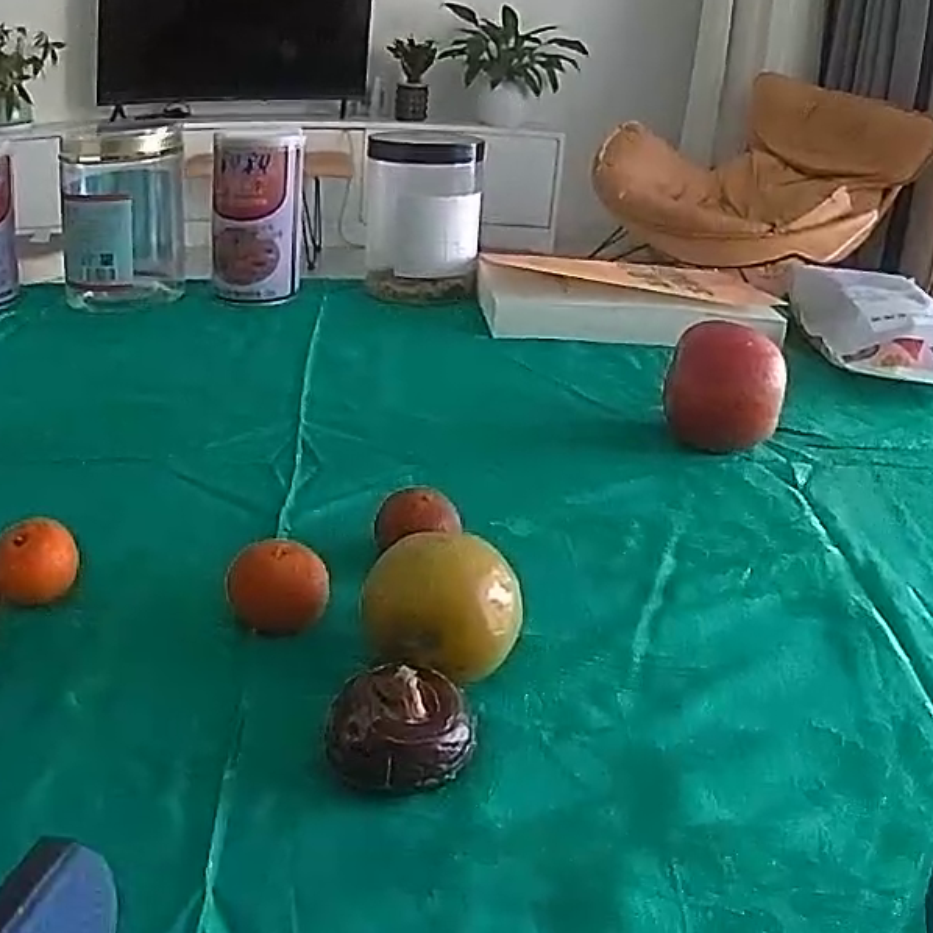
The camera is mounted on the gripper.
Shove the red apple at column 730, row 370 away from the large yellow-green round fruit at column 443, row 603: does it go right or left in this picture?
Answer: right
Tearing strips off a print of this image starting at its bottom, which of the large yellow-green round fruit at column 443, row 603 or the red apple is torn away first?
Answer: the large yellow-green round fruit
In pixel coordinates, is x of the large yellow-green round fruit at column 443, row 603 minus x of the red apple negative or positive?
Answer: negative
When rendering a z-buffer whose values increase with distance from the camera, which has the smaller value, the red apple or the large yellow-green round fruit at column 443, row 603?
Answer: the large yellow-green round fruit
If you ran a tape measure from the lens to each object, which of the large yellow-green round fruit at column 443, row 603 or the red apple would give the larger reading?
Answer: the red apple
